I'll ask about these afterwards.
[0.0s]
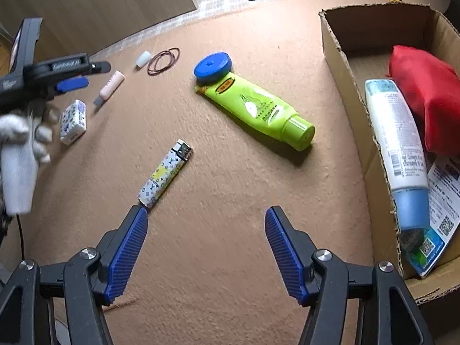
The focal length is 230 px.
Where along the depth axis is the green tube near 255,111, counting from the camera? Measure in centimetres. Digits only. 22.1
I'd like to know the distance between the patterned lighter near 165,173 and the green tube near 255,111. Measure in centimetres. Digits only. 11.5
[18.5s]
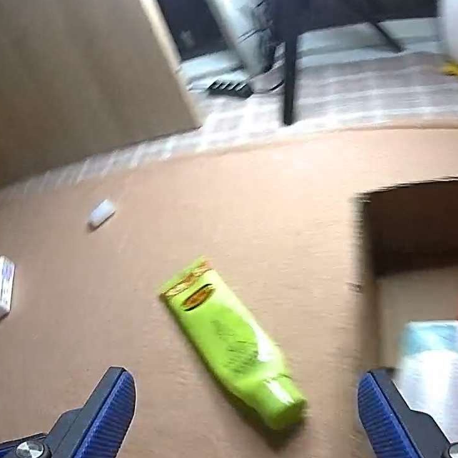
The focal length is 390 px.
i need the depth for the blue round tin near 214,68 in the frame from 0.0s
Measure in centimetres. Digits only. 26.5
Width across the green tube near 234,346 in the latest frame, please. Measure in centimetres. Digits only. 4.5
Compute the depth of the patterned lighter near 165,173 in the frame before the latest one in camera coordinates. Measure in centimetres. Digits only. 24.2
